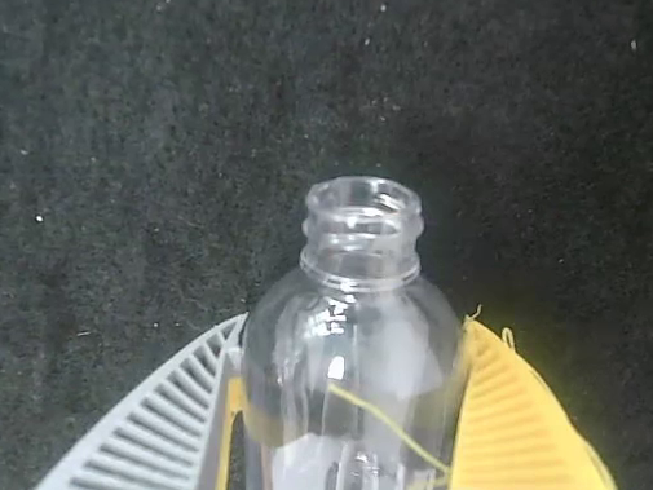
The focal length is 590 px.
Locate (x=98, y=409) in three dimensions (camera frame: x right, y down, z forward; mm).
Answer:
(-56, 40, 145)

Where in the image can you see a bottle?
[362,226]

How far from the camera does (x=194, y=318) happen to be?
13.7 centimetres

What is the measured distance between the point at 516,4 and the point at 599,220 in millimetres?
50

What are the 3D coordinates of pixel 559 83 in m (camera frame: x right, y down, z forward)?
(0.048, -0.033, 0.121)

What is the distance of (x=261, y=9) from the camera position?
0.12m

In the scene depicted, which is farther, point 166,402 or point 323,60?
point 323,60

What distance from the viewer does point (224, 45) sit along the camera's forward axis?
119 mm

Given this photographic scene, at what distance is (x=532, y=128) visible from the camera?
124 millimetres

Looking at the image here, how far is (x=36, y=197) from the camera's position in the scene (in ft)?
0.42

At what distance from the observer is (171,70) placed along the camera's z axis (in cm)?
12.0

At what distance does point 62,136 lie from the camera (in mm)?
124

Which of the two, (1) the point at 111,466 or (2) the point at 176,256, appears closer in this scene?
(1) the point at 111,466

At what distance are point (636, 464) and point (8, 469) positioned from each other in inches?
6.32

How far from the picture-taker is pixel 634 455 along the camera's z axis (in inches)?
5.86

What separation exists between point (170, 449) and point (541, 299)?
3.50 inches

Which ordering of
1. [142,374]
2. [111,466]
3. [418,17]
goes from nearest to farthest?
[111,466], [418,17], [142,374]

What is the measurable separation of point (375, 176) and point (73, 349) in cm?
8.2
